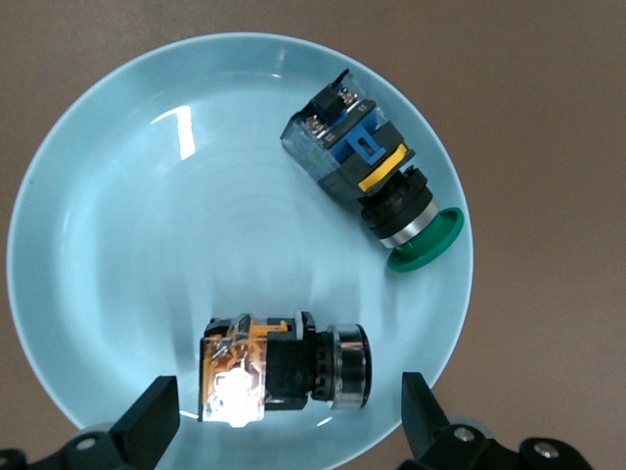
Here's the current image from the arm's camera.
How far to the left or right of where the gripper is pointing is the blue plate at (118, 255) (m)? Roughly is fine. Roughly 0.07 m left for the blue plate at (118, 255).
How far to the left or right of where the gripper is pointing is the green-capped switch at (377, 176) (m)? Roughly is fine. Roughly 0.03 m right for the green-capped switch at (377, 176).
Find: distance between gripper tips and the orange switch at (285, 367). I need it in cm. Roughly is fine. It's 2 cm.
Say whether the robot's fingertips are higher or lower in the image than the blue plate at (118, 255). The robot's fingertips are lower in the image.
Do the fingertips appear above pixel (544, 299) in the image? No.
